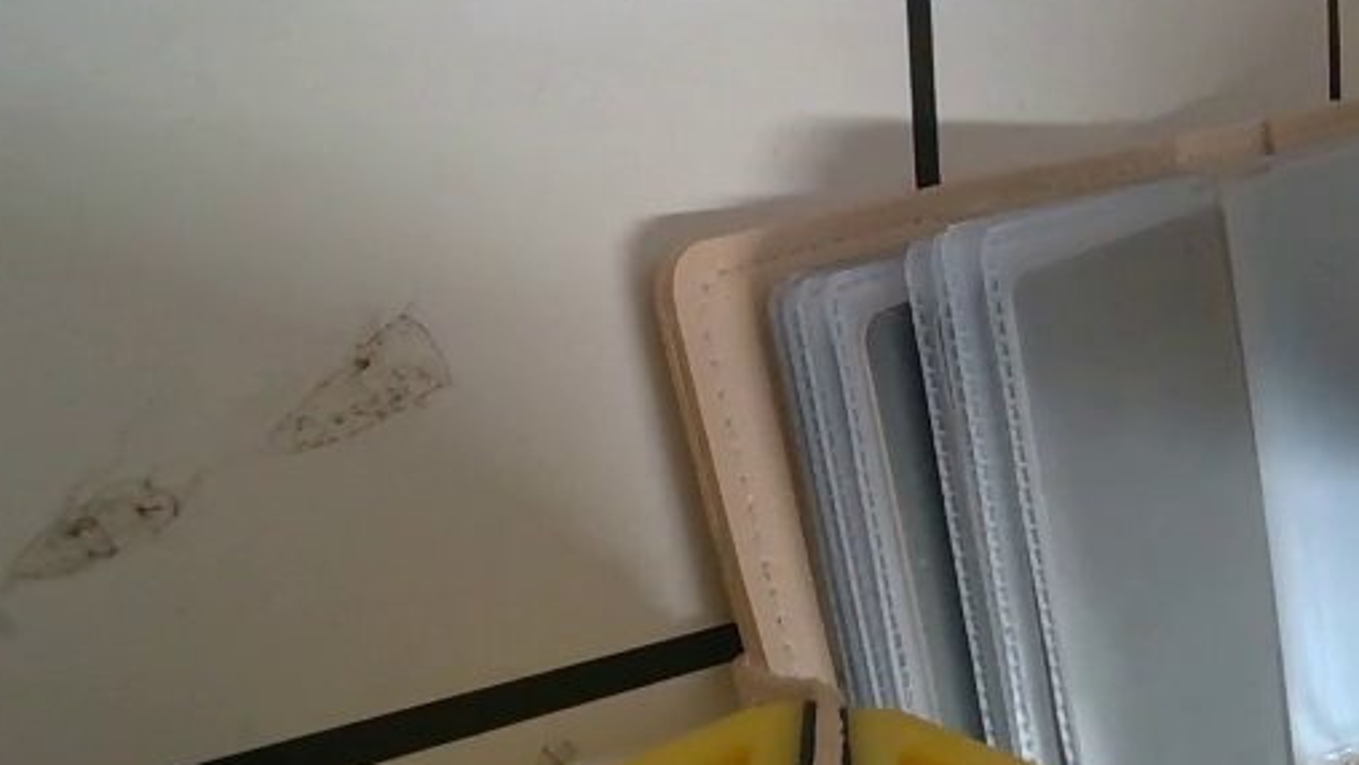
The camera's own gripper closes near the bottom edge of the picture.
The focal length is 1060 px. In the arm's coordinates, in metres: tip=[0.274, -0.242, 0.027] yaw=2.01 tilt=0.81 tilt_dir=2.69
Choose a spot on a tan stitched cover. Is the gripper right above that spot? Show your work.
Tan stitched cover: pixel (718, 421)
Spot straight below the gripper: (710, 708)
Gap right in the image ≈ -0.002 m
Gap up in the image ≈ 0.029 m
Image right, in the arm's axes = (cos(yaw), sin(yaw)) = (cos(2.01), sin(2.01)) = (-0.425, 0.905)
Image up, in the arm's axes = (-sin(yaw), cos(yaw)) = (-0.905, -0.425)
Move = gap right × image right + gap up × image up = -0.002 × (-0.425, 0.905) + 0.029 × (-0.905, -0.425) = (-0.025, -0.014) m
Goal = tip + move = (0.274, -0.242) + (-0.025, -0.014) = (0.249, -0.256) m
Length of the move = √((-0.025)² + (-0.014)²) = 0.029 m
Lined up (within 0.02 m)? 0.029 ≥ 0.02, so no
